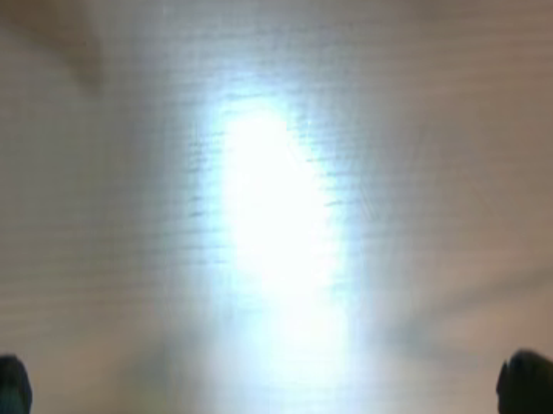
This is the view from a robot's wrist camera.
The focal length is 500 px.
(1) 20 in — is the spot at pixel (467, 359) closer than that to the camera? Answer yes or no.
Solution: Yes.
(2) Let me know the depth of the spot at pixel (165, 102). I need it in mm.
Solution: 140 mm.
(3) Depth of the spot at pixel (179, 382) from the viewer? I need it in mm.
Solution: 222 mm.
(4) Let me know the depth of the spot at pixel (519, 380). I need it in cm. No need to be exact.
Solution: 9 cm.
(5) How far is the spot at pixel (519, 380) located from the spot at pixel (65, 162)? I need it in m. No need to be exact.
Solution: 0.13 m.
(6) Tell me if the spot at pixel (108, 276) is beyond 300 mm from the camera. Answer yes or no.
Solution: No.
